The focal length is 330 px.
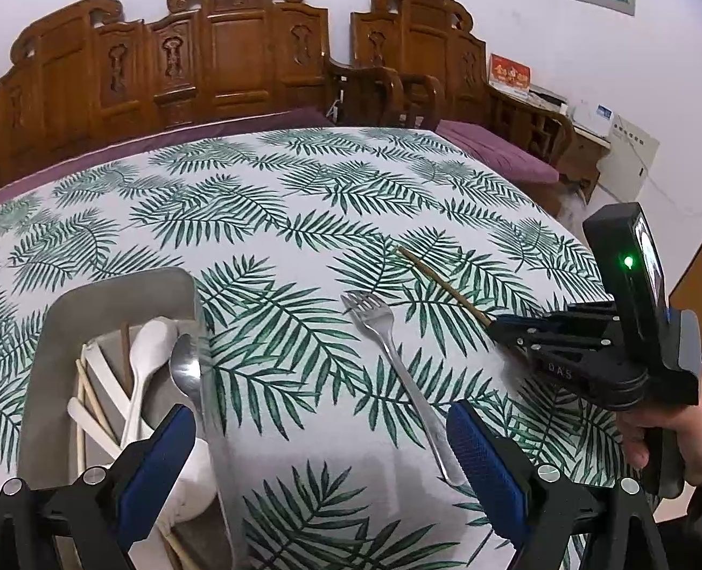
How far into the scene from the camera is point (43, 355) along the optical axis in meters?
0.145

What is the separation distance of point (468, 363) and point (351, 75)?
98.4 centimetres

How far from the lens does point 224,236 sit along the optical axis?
0.324 metres

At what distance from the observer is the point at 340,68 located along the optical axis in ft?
3.131

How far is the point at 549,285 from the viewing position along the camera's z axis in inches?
13.30

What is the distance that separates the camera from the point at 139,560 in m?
0.106

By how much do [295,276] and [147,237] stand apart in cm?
18.6

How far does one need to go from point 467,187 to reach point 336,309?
13.98 inches

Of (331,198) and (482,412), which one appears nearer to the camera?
(482,412)

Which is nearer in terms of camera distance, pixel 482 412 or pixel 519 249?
pixel 482 412

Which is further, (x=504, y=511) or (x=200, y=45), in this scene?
(x=200, y=45)

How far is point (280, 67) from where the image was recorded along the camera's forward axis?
104.8cm

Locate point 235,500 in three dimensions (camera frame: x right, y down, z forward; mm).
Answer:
(-61, 116, 143)

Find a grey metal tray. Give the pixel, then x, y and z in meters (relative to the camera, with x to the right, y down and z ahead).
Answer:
[54,336], at (-0.210, 0.031, 0.163)

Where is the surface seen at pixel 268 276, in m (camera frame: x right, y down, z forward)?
(-0.074, -0.008, 0.290)

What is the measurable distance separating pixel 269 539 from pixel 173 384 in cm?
12.2

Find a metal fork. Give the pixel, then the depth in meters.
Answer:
(400, 373), 0.224 meters

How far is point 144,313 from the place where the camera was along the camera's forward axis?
0.726 feet

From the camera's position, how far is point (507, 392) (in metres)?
0.227
